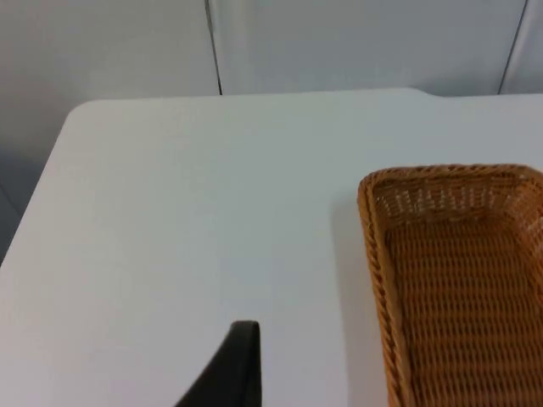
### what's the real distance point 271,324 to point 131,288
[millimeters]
147 mm

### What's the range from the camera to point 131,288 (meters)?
0.523 m

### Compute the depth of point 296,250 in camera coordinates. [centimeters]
54.4 cm

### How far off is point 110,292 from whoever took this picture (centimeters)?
52.1 cm

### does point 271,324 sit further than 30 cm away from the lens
yes

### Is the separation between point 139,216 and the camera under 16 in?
no

